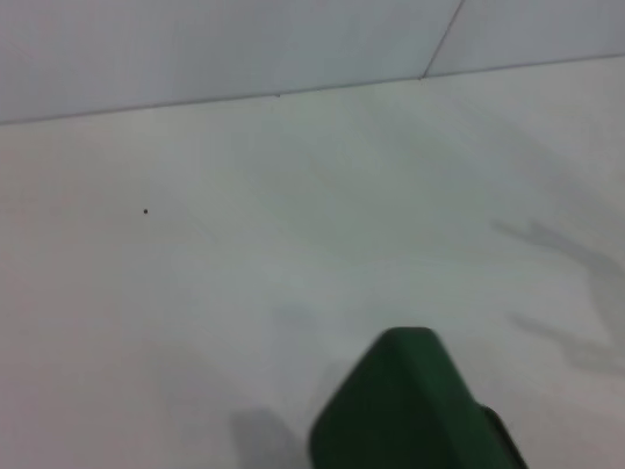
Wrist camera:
### I'm trying to tell which is farther from the camera, the spot at pixel (367, 48) or the spot at pixel (30, 135).
The spot at pixel (367, 48)

### Tell me the depth offset from the spot at pixel (217, 453) to the spot at pixel (43, 92). A rough figure will do.
0.08 m

### Camera distance of the spot at pixel (278, 319)? A rough figure will do.
0.30 m

